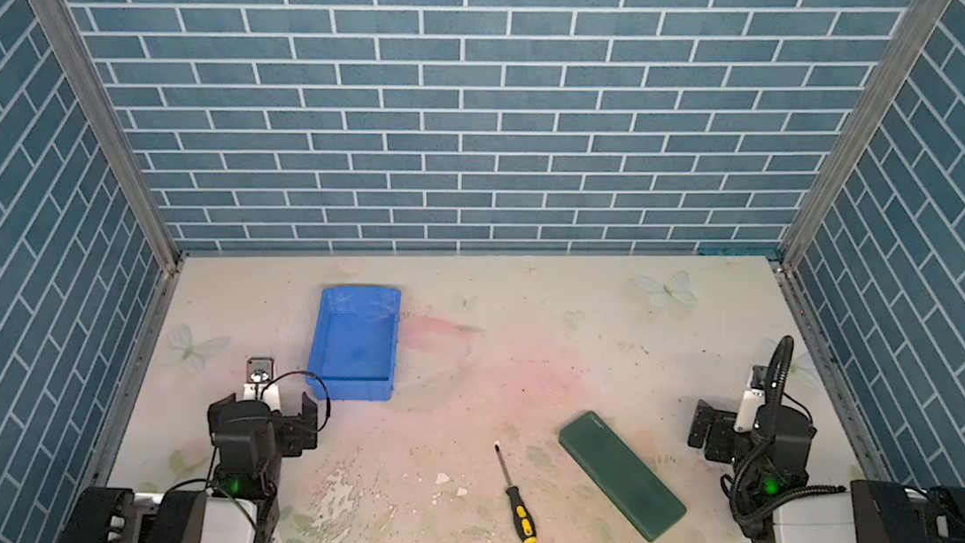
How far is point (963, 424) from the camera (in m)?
0.850
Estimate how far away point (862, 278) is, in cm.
105.5
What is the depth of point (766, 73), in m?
0.984
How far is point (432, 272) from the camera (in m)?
1.215
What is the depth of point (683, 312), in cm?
116.1
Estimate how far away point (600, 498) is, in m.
0.932
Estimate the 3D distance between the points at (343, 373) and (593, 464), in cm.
40.9
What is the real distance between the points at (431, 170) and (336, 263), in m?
0.257
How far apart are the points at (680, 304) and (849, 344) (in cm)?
28.1
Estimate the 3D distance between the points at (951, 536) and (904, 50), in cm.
73.2
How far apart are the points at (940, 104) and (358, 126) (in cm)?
83.6
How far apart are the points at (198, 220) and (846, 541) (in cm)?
110.5
